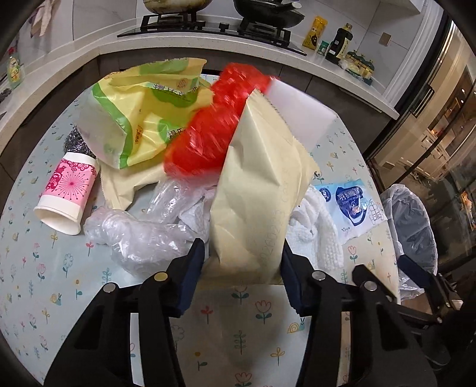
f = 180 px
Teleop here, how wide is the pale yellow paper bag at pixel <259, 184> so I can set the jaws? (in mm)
Width-wise, the pale yellow paper bag at pixel <259, 184> comes in at 48 millimetres.

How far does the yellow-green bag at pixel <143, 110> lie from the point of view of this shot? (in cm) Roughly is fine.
From the viewpoint of this photo, the yellow-green bag at pixel <143, 110> is 13 centimetres away.

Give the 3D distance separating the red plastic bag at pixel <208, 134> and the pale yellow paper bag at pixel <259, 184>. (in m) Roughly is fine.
The distance of the red plastic bag at pixel <208, 134> from the pale yellow paper bag at pixel <259, 184> is about 0.05 metres.

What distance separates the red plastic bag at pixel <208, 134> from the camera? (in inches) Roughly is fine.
In camera coordinates, the red plastic bag at pixel <208, 134> has a depth of 5 inches.

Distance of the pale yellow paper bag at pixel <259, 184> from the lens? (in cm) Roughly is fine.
Relative to the camera, the pale yellow paper bag at pixel <259, 184> sits at a depth of 10 centimetres.

